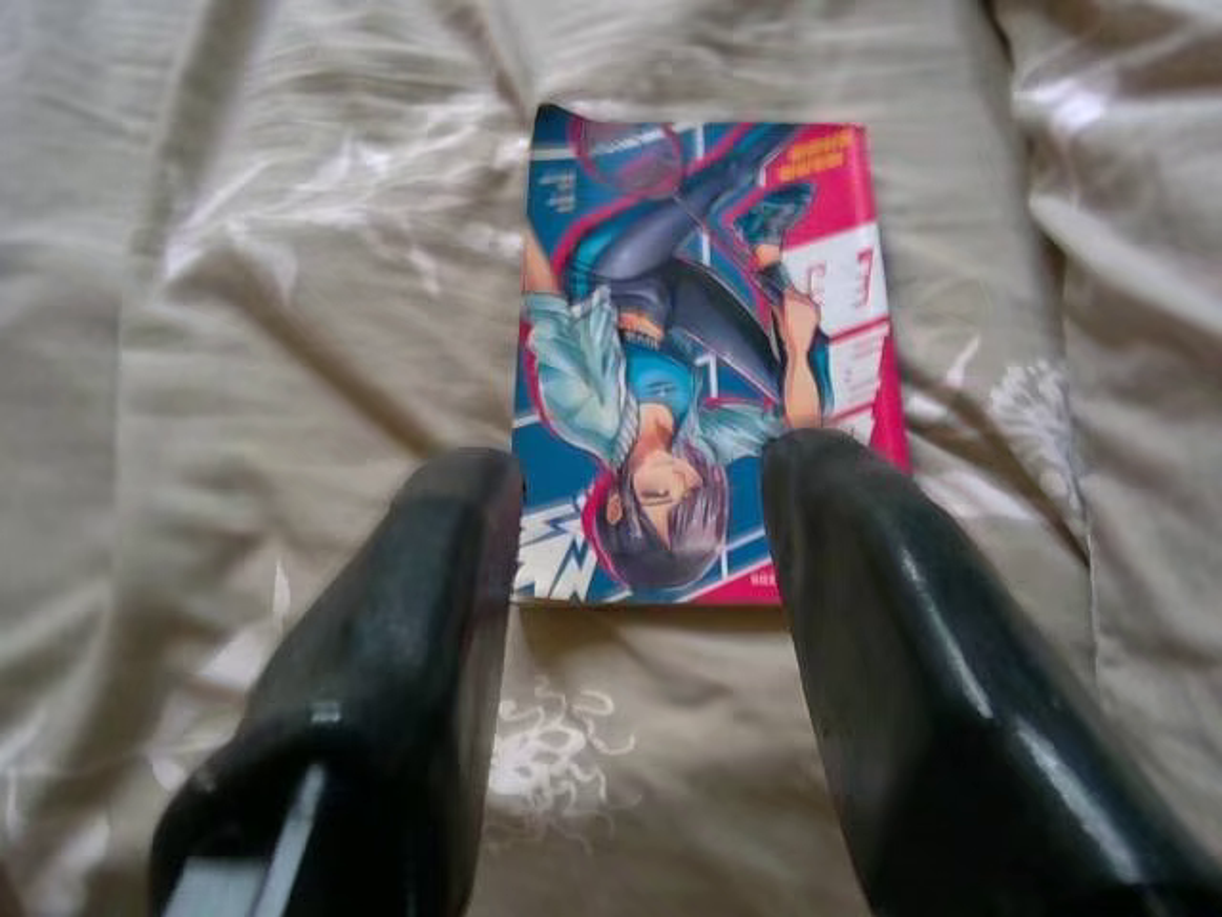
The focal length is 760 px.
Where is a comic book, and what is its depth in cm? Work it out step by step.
Position in the image: (707, 319)
Edges: (520, 352), (894, 367)
Size in pixels = √((894 − 520)² + (367 − 352)²) = 374 px
Real size ≈ 14.8 cm
Depth = focal length × real size ÷ size in pixels = 760 × 14.8 ÷ 374 = 30.1 cm
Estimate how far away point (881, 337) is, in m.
0.31
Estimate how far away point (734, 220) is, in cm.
32.6
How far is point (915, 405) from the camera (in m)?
0.30
